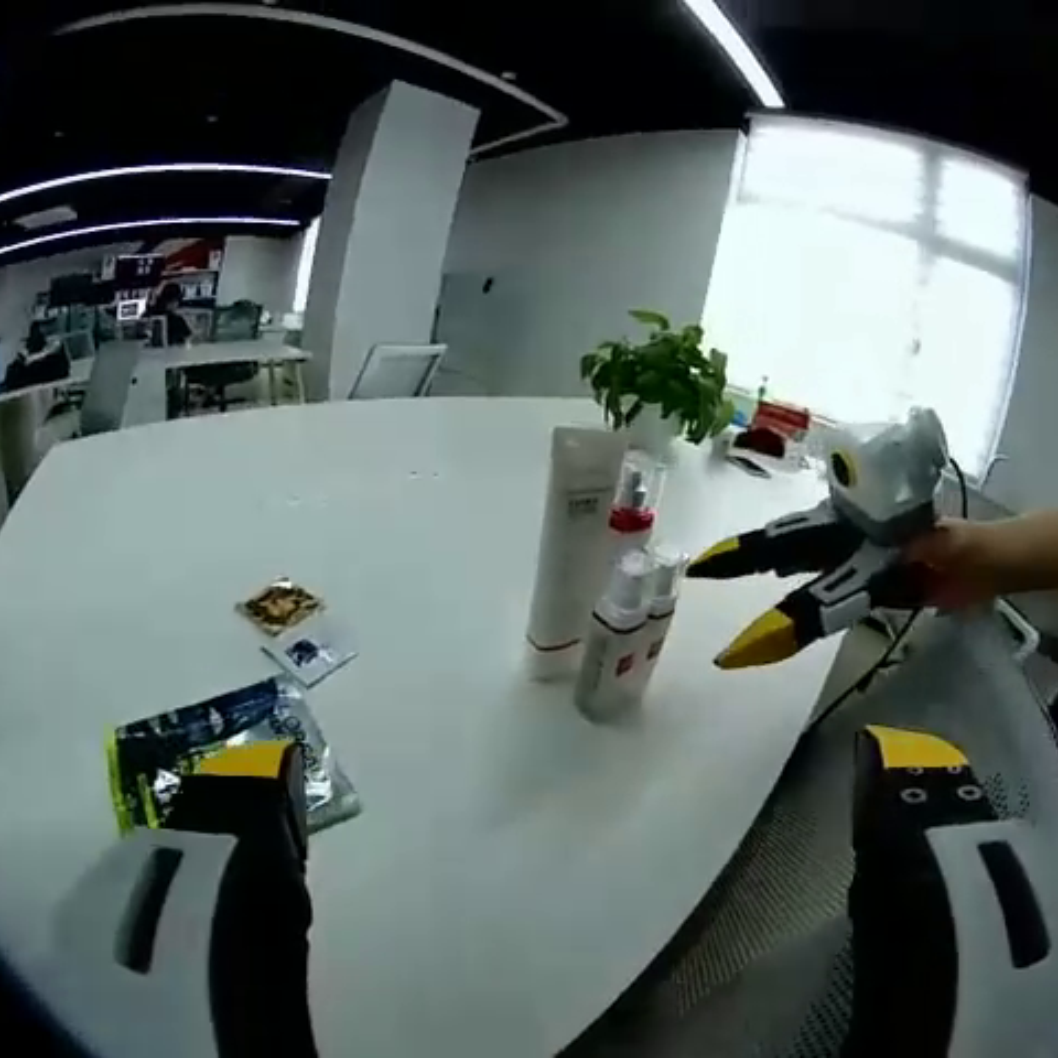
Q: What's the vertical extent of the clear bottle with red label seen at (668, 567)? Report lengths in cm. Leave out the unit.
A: 12.2
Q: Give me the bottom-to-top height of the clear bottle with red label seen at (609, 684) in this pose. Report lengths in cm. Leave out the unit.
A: 12.3
